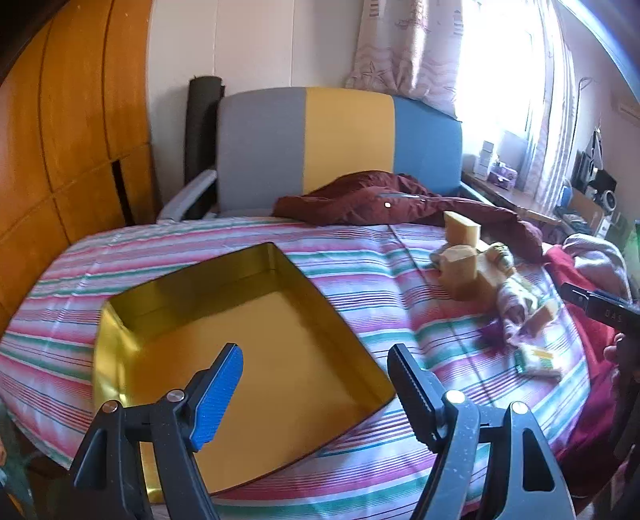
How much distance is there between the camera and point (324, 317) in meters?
0.28

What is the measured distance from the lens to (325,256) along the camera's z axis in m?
0.42

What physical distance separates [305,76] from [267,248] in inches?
42.88

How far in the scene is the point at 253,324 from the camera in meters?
0.30

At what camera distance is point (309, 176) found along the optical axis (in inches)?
37.17

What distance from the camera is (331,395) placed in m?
0.23

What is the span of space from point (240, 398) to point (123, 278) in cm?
33.5

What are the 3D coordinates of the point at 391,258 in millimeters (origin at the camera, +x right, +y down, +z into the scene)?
(141, -38, 433)

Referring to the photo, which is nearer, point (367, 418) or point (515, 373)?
point (367, 418)

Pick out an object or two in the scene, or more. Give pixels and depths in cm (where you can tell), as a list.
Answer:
- maroon jacket (372, 200): 46.6 cm
- wooden wardrobe (60, 140)
- shallow gold tin box (132, 312): 28.3 cm

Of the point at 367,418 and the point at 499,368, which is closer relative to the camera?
the point at 367,418

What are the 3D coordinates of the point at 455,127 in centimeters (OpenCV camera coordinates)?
(66.6, -71.7, 85.5)

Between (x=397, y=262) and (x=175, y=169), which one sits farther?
(x=175, y=169)

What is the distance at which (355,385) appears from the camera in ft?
0.80

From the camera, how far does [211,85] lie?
78.7 cm

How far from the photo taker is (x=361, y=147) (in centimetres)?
89.2

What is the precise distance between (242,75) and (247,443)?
53.74 inches

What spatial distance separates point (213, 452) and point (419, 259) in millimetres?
430
